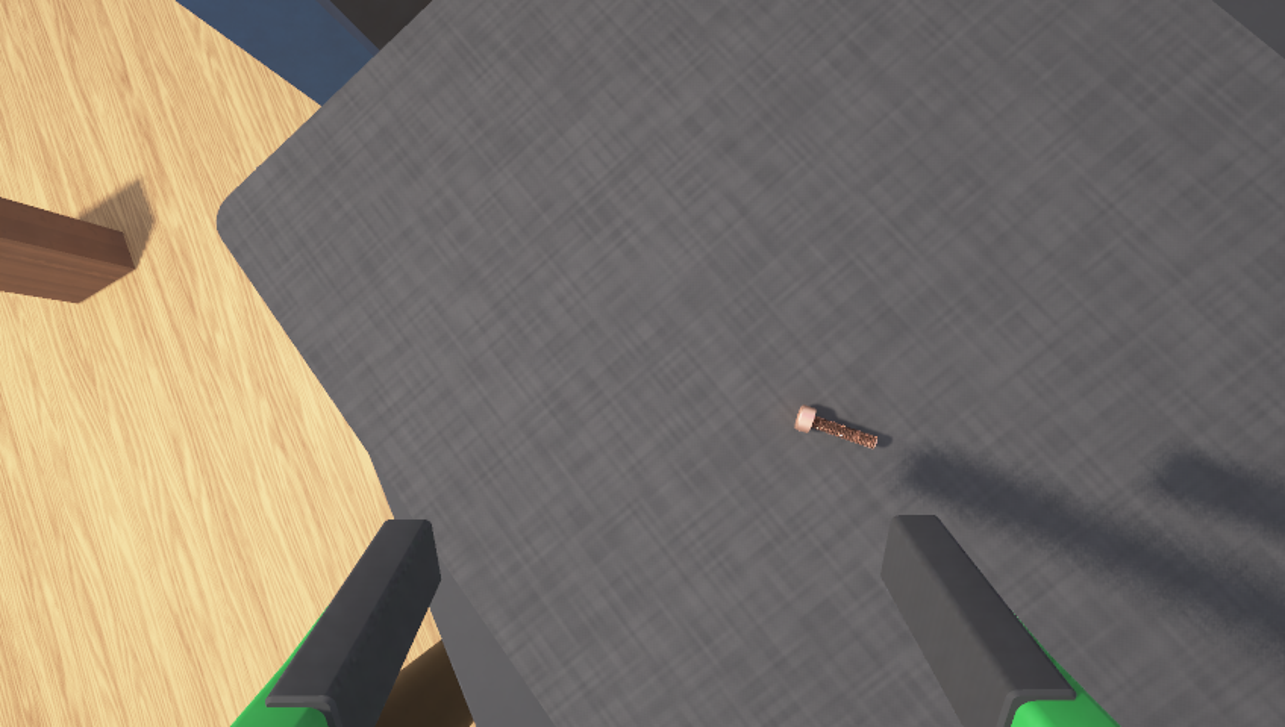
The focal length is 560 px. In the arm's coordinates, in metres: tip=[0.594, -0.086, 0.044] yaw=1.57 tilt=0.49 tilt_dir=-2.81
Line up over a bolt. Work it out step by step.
Bolt: at (831, 427)
Going straight down, the gripper lands at: (703, 476)
Gap right in the picture ≈ 0.047 m
Gap up in the picture ≈ 0.019 m
Picture right, in the arm's axes = (cos(yaw), sin(yaw)) = (cos(1.57), sin(1.57)) = (0.001, 1.000)
Picture up, in the arm's axes = (-sin(yaw), cos(yaw)) = (-1.000, 0.001)
Move = gap right × picture right + gap up × picture up = 0.047 × (0.001, 1.000) + 0.019 × (-1.000, 0.001) = (-0.019, 0.047) m
Target = tip + move = (0.594, -0.086) + (-0.019, 0.047) = (0.575, -0.039) m
Distance to move = √((-0.019)² + 0.047²) = 0.051 m
Lined up already (within 0.02 m)? 0.051 ≥ 0.02, so no
